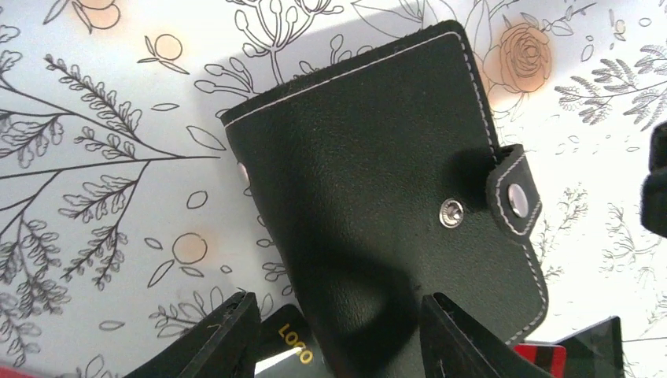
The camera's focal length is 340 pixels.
Prompt: I need to point straight at the red card at (547, 356). How much left/right, how much up/down?
Response: Right: 88 mm; down: 54 mm.

Prompt: How far sideways must you move the gripper to be aligned with the black card holder at (364, 142)?
Response: Right: 6 mm.

Prompt: Where along the depth axis is the red card at (547, 356), counting from the camera?
Response: 143 mm.

